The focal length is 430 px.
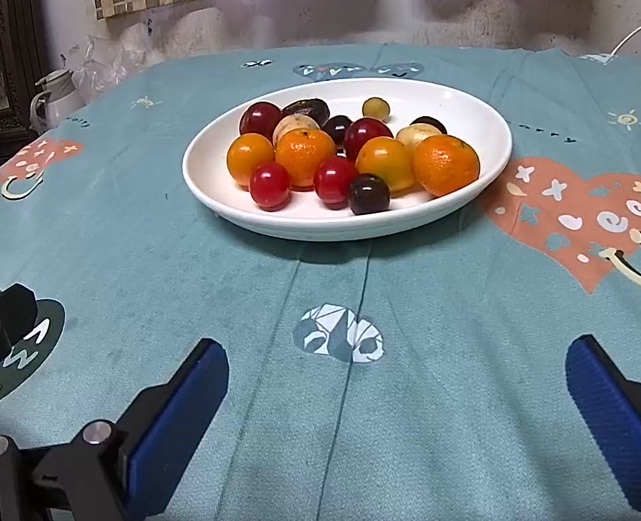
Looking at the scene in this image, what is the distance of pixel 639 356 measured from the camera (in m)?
0.157

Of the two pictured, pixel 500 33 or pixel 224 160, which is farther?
pixel 500 33

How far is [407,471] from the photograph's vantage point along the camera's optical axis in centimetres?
15.1

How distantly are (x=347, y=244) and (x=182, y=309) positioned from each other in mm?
107

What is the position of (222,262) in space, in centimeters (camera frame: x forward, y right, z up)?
(26.7, -6.3, -0.2)

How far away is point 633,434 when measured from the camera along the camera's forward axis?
0.061m

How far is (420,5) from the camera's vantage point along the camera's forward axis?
92.5 cm

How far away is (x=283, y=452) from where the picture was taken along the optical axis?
167 millimetres

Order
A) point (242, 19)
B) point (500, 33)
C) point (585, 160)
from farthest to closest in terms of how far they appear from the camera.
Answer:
point (242, 19)
point (500, 33)
point (585, 160)

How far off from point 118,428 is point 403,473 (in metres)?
0.117

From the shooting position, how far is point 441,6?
90.9cm

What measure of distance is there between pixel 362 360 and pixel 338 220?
0.074m

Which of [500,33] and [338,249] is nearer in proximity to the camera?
[338,249]

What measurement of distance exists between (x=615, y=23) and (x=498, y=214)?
98.5cm

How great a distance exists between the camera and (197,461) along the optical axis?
0.550ft

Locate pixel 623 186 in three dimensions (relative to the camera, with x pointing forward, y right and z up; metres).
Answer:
(0.251, 0.221, 0.052)

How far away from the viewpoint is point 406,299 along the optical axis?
22.0cm
